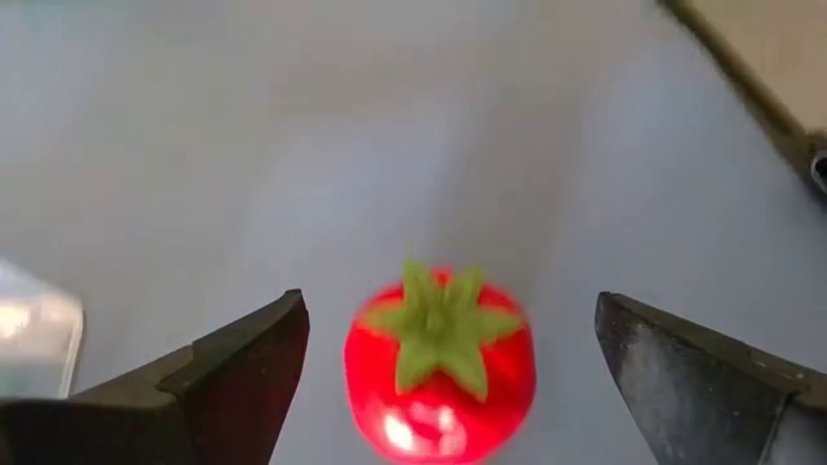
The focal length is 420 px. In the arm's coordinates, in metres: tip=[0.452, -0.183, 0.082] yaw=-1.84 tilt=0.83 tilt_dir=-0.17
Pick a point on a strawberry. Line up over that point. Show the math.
Strawberry: at (439, 364)
Going straight down, the gripper lands at: (458, 331)
Gap right in the image ≈ -0.006 m
Gap up in the image ≈ -0.010 m
Image right, in the arm's axes = (cos(yaw), sin(yaw)) = (cos(-1.84), sin(-1.84)) = (-0.266, -0.964)
Image up, in the arm's axes = (-sin(yaw), cos(yaw)) = (0.964, -0.266)
Move = gap right · image right + gap up · image up = -0.006 · (-0.266, -0.964) + (-0.010) · (0.964, -0.266) = (-0.008, 0.008) m
Target = tip + move = (0.452, -0.183) + (-0.008, 0.008) = (0.444, -0.175) m
Length of the move = √((-0.008)² + 0.008²) = 0.011 m
Lined up before the move (within 0.02 m)? 0.011 < 0.02, so yes
